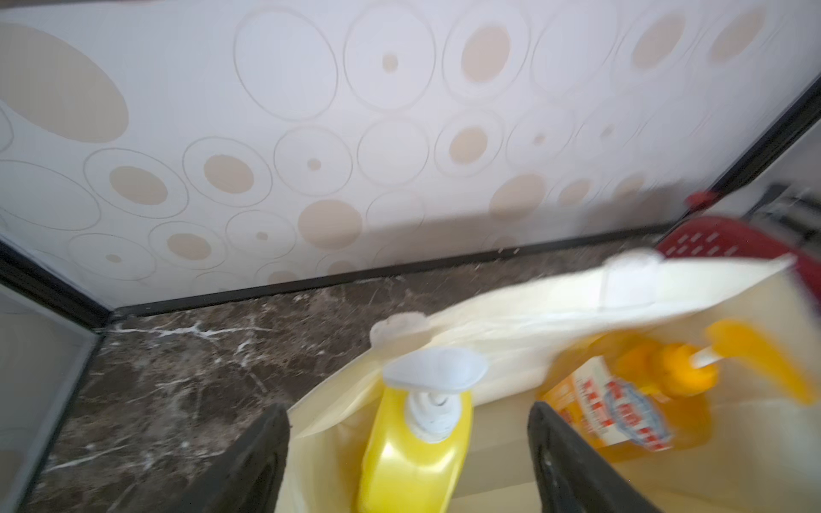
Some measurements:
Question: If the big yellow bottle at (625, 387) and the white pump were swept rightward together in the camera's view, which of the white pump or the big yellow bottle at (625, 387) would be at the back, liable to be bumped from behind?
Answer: the white pump

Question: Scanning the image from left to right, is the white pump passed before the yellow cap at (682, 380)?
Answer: yes

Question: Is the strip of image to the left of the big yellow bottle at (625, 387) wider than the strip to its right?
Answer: yes

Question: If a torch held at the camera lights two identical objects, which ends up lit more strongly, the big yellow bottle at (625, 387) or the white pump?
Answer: the white pump

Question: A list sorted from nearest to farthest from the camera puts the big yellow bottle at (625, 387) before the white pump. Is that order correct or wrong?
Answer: wrong

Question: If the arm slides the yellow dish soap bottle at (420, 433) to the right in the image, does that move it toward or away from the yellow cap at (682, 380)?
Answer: toward

